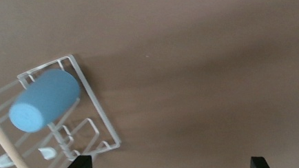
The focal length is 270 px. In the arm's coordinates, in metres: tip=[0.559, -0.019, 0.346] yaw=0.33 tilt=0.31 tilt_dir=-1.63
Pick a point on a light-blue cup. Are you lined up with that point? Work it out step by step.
Light-blue cup: pixel (45, 100)
Where the gripper would land: (206, 23)
Gap right in the picture ≈ -0.254 m
Gap up in the picture ≈ -0.098 m
Picture right, in the arm's axes = (cos(yaw), sin(yaw)) = (cos(0.33), sin(0.33)) = (0.946, 0.324)
Picture up, in the arm's axes = (-sin(yaw), cos(yaw)) = (-0.324, 0.946)
Move = gap right * picture right + gap up * picture up = -0.254 * (0.946, 0.324) + (-0.098) * (-0.324, 0.946) = (-0.209, -0.175) m
Goal = tip + move = (0.559, -0.019) + (-0.209, -0.175) = (0.350, -0.194) m
Length of the move = sqrt((-0.209)^2 + (-0.175)^2) = 0.273 m
Lined up (within 0.02 m)? 0.273 >= 0.02, so no
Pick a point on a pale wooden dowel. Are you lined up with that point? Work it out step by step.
Pale wooden dowel: pixel (5, 142)
Where the gripper would land: (206, 23)
Gap right in the picture ≈ -0.304 m
Gap up in the picture ≈ -0.150 m
Picture right, in the arm's axes = (cos(yaw), sin(yaw)) = (cos(0.33), sin(0.33)) = (0.946, 0.324)
Picture up, in the arm's axes = (-sin(yaw), cos(yaw)) = (-0.324, 0.946)
Move = gap right * picture right + gap up * picture up = -0.304 * (0.946, 0.324) + (-0.150) * (-0.324, 0.946) = (-0.239, -0.240) m
Goal = tip + move = (0.559, -0.019) + (-0.239, -0.240) = (0.320, -0.259) m
Length of the move = sqrt((-0.239)^2 + (-0.240)^2) = 0.339 m
Lined up (within 0.02 m)? 0.339 >= 0.02, so no
